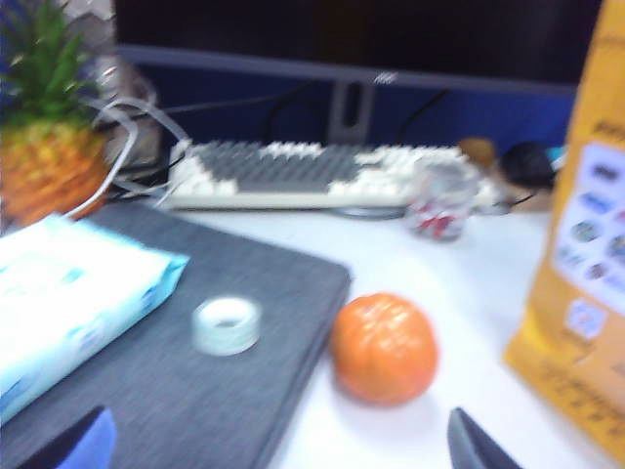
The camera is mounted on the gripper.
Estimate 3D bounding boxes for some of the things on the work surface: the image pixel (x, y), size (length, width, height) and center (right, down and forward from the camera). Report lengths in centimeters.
orange fruit: [384, 349]; [6.8, 5.3, 7.0]; [4.6, 8.9, 30.3] cm

